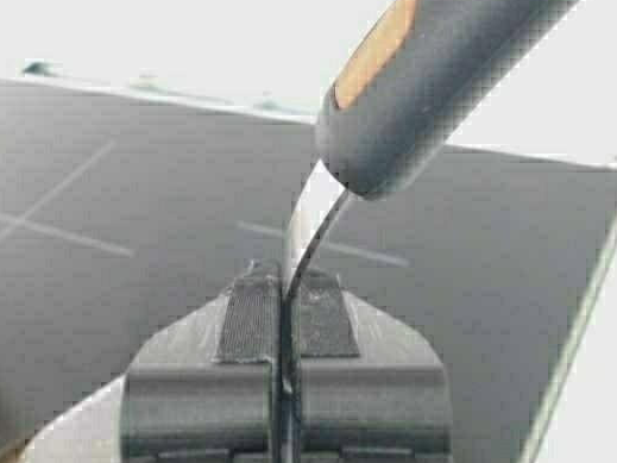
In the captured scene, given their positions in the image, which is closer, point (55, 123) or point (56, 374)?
point (56, 374)

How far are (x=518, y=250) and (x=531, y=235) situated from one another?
19 mm

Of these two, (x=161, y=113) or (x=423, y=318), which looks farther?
(x=161, y=113)

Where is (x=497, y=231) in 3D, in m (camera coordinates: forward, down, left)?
(0.515, 0.000, -0.128)

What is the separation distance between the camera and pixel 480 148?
61.1 cm

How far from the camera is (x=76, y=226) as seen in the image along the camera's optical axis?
60.8cm

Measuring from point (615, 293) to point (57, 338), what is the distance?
1.195 ft

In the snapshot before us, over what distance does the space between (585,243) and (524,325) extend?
3.50 inches

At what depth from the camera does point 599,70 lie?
0.595m

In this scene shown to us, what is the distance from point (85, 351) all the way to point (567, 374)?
0.991ft

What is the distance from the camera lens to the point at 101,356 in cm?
49.6

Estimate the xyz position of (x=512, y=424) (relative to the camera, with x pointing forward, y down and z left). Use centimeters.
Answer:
(40.2, 10.2, -10.8)

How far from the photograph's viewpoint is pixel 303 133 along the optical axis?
668 millimetres

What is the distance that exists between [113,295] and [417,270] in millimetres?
213

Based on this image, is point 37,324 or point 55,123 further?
point 55,123

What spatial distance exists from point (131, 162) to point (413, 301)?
307 millimetres

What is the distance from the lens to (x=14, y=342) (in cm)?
52.0

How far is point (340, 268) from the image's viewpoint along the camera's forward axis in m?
0.529

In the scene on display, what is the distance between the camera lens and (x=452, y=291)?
19.00 inches

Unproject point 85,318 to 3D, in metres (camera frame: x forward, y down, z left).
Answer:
(0.527, 0.060, 0.154)

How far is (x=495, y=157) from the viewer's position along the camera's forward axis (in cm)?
59.1
